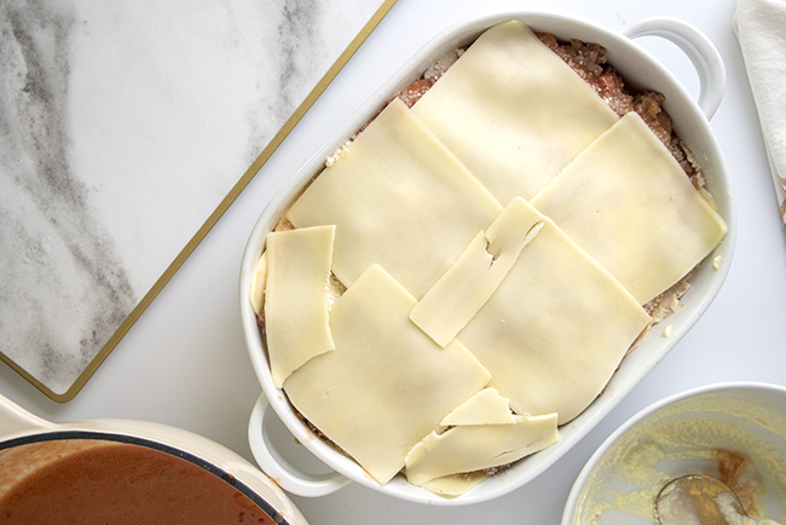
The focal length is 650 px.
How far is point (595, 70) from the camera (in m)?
0.42
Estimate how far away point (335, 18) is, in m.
0.47
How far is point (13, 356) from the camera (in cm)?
48.0
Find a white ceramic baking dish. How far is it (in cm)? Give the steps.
Location: (631, 364)
Opposite edges: (272, 477), (711, 45)
Size in pixels = √((711 − 272)² + (477 − 45)²) = 616 px
Real size ≈ 38.5 cm
Distance = focal length × real size / size in pixels = 650 × 38.5 / 616 = 40.6 cm
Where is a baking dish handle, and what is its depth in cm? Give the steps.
Location: (693, 52)
Opposite edges: (654, 17), (723, 92)
Size in pixels = √((723 − 654)² + (92 − 17)²) = 102 px
Real size ≈ 6.3 cm
Distance = focal length × real size / size in pixels = 650 × 6.3 / 102 = 40.1 cm
